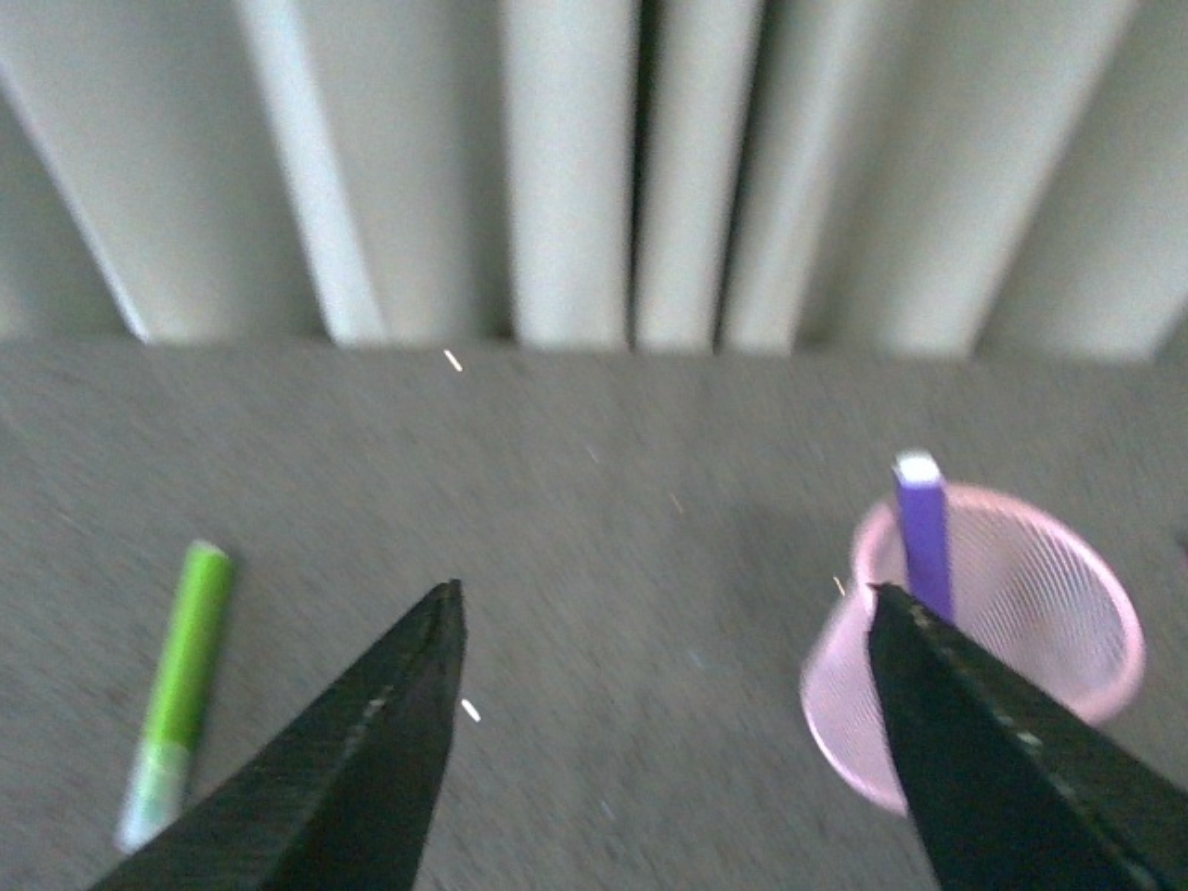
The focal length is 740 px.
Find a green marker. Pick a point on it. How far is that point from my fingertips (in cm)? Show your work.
Where the fingertips would meet: pixel (658, 612), depth ≈ 10.2 cm
Green marker: pixel (192, 645), depth ≈ 32.3 cm
Ahead = object depth − fingertip depth = 32.3 − 10.2 = 22.1 cm
Right of the fingertips ≈ -18.5 cm
Down from the fingertips ≈ 6.1 cm
Straight-line distance = √(ahead² + right² + down²) = √(22.1² + (-18.5)² + 6.1²) = 29.5 cm
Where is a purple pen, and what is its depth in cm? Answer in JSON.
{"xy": [917, 474], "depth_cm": 25.9}
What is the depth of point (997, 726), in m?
0.073
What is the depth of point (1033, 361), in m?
0.537
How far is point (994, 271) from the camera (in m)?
0.469
